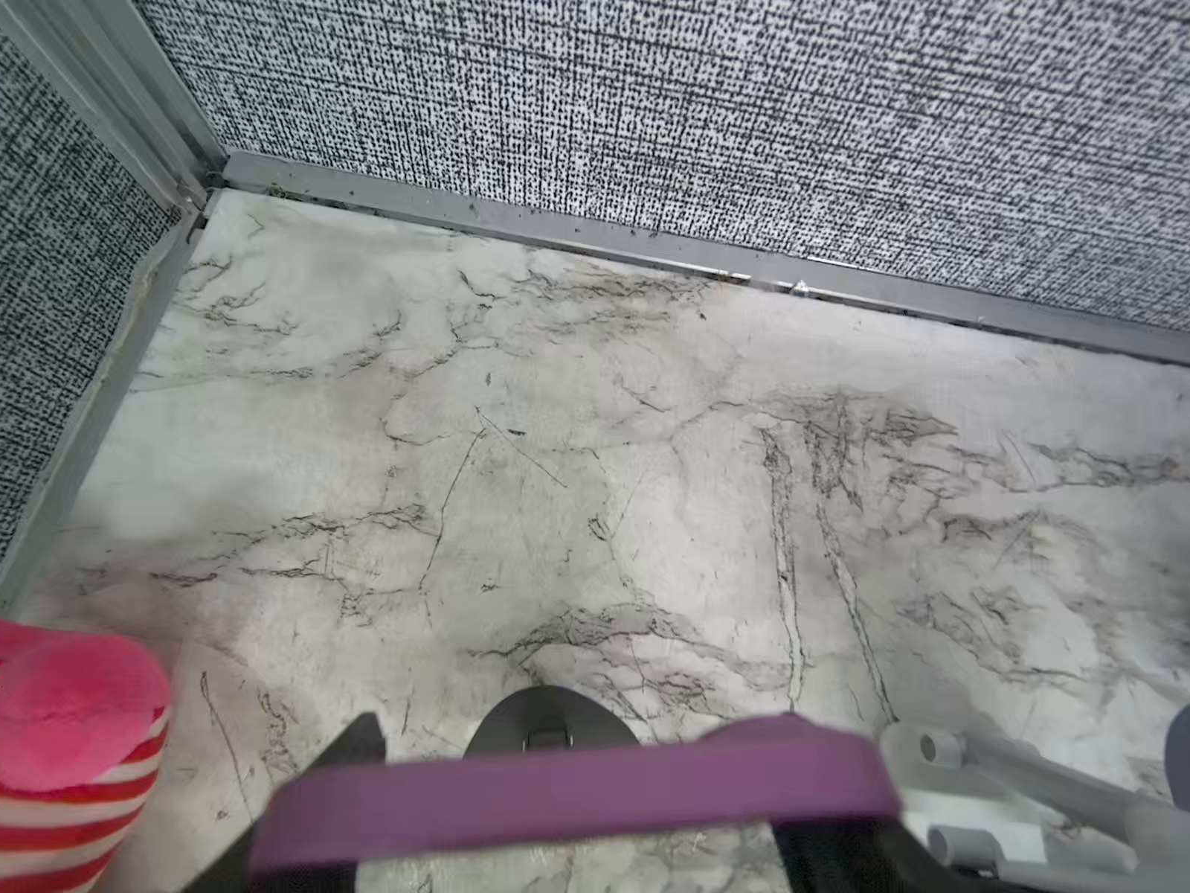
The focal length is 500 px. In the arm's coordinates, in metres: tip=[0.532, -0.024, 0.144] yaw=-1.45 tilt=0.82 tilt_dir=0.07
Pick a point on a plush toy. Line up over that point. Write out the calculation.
Plush toy: at (23, 717)
Where the gripper would land: (568, 746)
Offset right in the picture ~ -0.147 m
Offset up in the picture ~ 0.002 m
Picture right, in the arm's axes = (cos(yaw), sin(yaw)) = (cos(-1.45), sin(-1.45)) = (0.121, -0.993)
Picture up, in the arm's axes = (-sin(yaw), cos(yaw)) = (0.993, 0.121)
Move = offset right * picture right + offset up * picture up = -0.147 * (0.121, -0.993) + 0.002 * (0.993, 0.121) = (-0.016, 0.146) m
Target = tip + move = (0.532, -0.024) + (-0.016, 0.146) = (0.516, 0.122) m
Distance to move = sqrt((-0.016)**2 + 0.146**2) = 0.147 m
Already lined up (within 0.02 m)? 0.147 >= 0.02, so no
